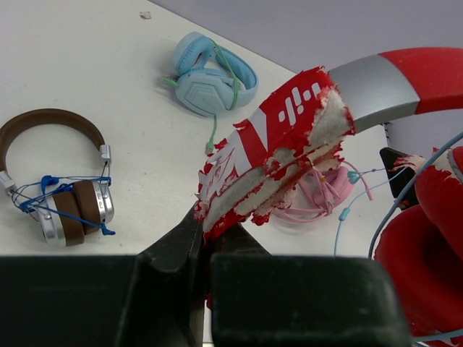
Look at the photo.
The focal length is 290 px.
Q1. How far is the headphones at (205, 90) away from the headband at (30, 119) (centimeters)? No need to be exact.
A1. Best guess: 30 centimeters.

